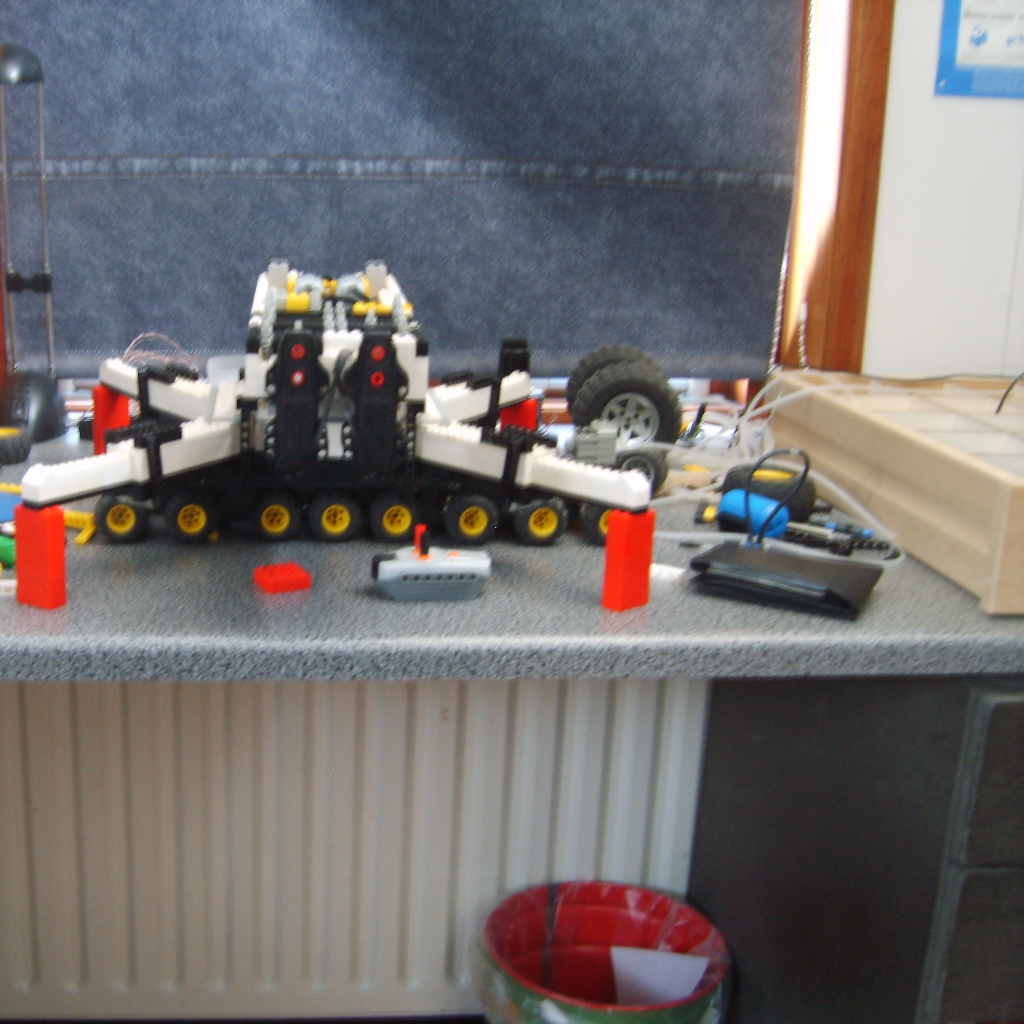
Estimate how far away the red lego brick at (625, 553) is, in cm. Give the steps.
Edge pixels: (630, 511), (622, 610)
Physical size ≈ 7.1 cm
Size in the image = √((630 − 622)² + (610 − 511)²) = 99 px
Focal length ≈ 1380 px
Distance from the camera = focal length × physical size ÷ size in the image = 1380 × 7.1 ÷ 99 = 99.0 cm
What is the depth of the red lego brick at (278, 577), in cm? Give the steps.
Edge pixels: (254, 582), (310, 573)
Physical size ≈ 4.2 cm
Size in the image = √((310 − 254)² + (582 − 573)²) = 57 px
Distance from the camera = focal length × physical size ÷ size in the image = 1380 × 4.2 ÷ 57 = 101.7 cm
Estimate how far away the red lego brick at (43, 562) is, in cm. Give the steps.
Edge pixels: (39, 508), (42, 608)
Physical size ≈ 6.9 cm
Size in the image = √((42 − 39)² + (608 − 508)²) = 100 px
Distance from the camera = focal length × physical size ÷ size in the image = 1380 × 6.9 ÷ 100 = 95.2 cm
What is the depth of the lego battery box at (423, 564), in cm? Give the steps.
Edge pixels: (372, 561), (491, 561)
Physical size ≈ 8.5 cm
Size in the image = 491 − 372 = 119 px
Distance from the camera = focal length × physical size ÷ size in the image = 1380 × 8.5 ÷ 119 = 98.6 cm
